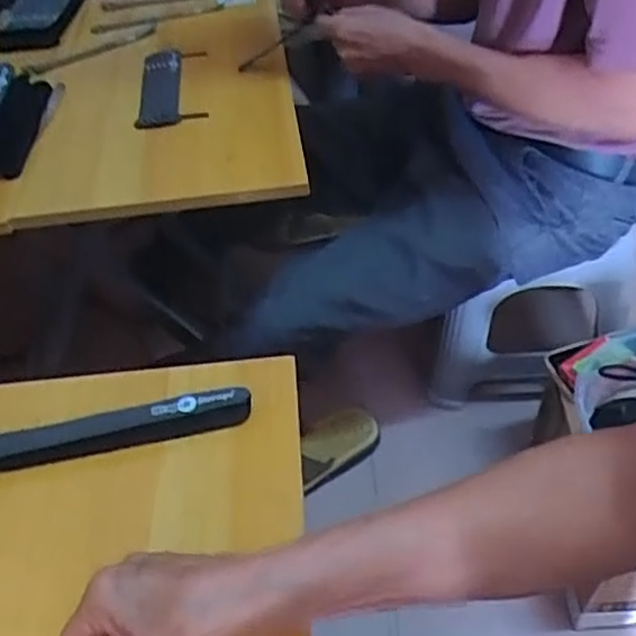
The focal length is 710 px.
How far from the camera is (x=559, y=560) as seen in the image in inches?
13.45

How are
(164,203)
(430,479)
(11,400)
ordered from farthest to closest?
1. (430,479)
2. (164,203)
3. (11,400)

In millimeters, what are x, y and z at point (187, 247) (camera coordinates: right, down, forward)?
(-211, -113, 1143)

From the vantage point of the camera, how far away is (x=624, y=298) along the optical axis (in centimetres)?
141.9

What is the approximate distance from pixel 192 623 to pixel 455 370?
0.799 meters

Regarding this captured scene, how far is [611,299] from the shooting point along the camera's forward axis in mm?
1401

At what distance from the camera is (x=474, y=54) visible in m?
0.736

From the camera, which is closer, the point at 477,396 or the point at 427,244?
the point at 427,244

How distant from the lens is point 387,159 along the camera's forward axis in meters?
1.103

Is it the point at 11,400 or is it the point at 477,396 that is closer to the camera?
the point at 11,400

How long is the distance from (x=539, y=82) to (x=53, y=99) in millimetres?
550

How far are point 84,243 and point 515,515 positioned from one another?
807mm

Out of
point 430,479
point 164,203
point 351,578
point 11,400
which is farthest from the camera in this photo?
point 430,479

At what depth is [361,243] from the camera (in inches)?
33.77

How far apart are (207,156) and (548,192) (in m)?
0.400

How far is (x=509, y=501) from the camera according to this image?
0.341 meters

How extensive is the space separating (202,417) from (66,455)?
95 mm

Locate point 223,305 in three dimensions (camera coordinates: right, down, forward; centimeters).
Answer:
(-16.4, -2.3, 122.5)

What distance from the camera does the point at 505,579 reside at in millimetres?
345

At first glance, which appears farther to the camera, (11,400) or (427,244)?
(427,244)

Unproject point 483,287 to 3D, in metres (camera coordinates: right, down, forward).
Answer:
(0.203, -0.038, 0.868)

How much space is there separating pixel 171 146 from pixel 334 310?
0.261m

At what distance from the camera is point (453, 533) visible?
339 millimetres
